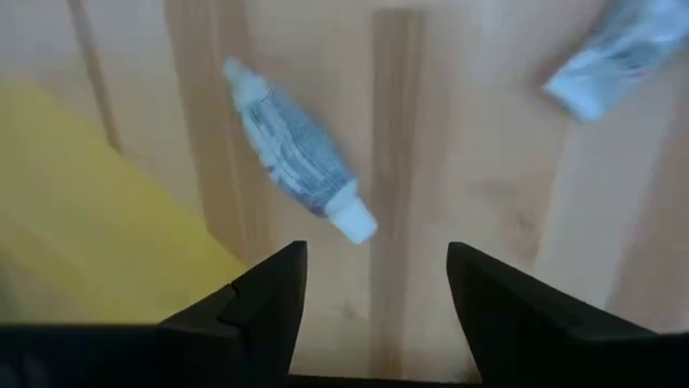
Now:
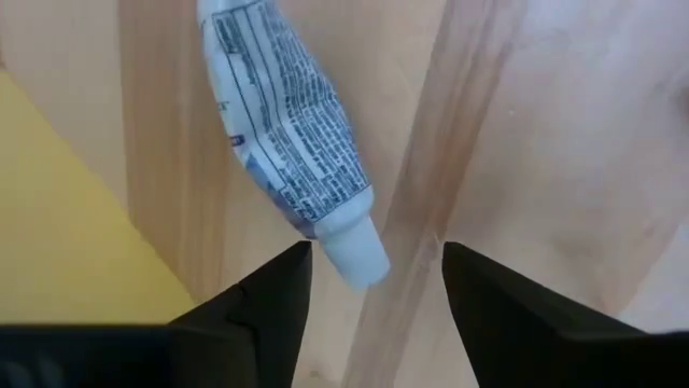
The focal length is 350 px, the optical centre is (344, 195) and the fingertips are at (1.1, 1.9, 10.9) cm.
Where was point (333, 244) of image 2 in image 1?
[337, 217]
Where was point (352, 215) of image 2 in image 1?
[346, 197]
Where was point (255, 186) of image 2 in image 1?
[284, 194]
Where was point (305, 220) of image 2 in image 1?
[317, 206]
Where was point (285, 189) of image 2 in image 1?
[303, 190]
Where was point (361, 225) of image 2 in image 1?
[353, 203]
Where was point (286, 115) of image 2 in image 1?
[295, 147]
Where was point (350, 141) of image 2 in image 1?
[336, 154]
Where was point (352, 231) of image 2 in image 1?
[348, 207]
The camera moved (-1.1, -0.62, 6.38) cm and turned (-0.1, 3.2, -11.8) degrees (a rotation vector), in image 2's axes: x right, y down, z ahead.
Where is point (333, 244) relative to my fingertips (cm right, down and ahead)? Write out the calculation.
Match in image 1: (337, 217)
Lens distortion: small
Without the rotation = (337, 217) rotated by (0.1, -3.2, 11.8) degrees = (313, 213)
Parallax in y = 213 - 244 = -31 px
Pixels from centre = 213 - 195 = 18 px
Depth = (focal length * move down - pixels from centre * move ahead) / parallax = (350 * (-0.62) - 18 * 6.38) / (-31) = (-217 - 114.84) / (-31) = -331.84 / (-31) = 10.7 cm
Right of the camera = (x - centre x) * depth / focal length = (333 - 344) * 10.7 / 350 = -0.3 cm
Down from the camera = (y - centre y) * depth / focal length = (244 - 195) * 10.7 / 350 = 1.5 cm
Offset = (right, down, depth) - fingertips = (-0.3, 1.5, 10.7) - (1.1, 1.9, 10.9) = (-1.4, -0.4, -0.2) cm
Would closing now pinch that exact spot? yes
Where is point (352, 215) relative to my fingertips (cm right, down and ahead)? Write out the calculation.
Match in image 1: (346, 197)
Lens distortion: small
Without the rotation = (346, 197) rotated by (0.1, -3.2, 11.8) degrees = (326, 195)
Parallax in x = 326 - 352 = -26 px
Pixels from centre = 326 - 344 = -18 px
Depth = (focal length * move right - pixels from centre * move ahead) / parallax = (350 * (-1.1) - (-18) * 6.38) / (-26) = (-385 - (-114.84)) / (-26) = -270.16 / (-26) = 10.4 cm
Right of the camera = (x - centre x) * depth / focal length = (352 - 344) * 10.4 / 350 = 0.2 cm
Down from the camera = (y - centre y) * depth / focal length = (215 - 195) * 10.4 / 350 = 0.6 cm
Offset = (right, down, depth) - fingertips = (0.2, 0.6, 10.4) - (1.1, 1.9, 10.9) = (-0.9, -1.3, -0.5) cm
Would closing now pinch that exact spot? maybe
